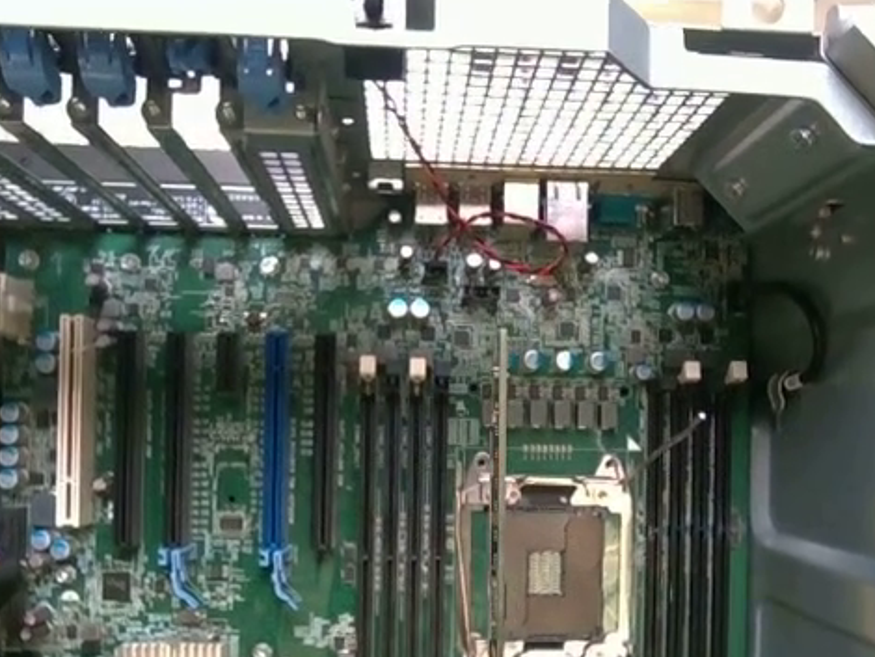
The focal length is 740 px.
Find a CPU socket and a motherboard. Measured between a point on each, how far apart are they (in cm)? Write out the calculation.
CPU socket: pixel (563, 633), depth: about 32.0 cm
Motherboard: pixel (269, 438), depth: about 31.0 cm
Gap in the image plane: about 15.2 cm
Depth gap = 32.0 - 31.0 = 1.0 cm
Straight-line distance = sqrt(gap in the image plane^2 + depth gap^2) = sqrt(15.2^2 + 1.0^2) = 15.2 cm
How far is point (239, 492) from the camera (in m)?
0.315
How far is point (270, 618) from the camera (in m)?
0.315
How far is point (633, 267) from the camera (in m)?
0.325
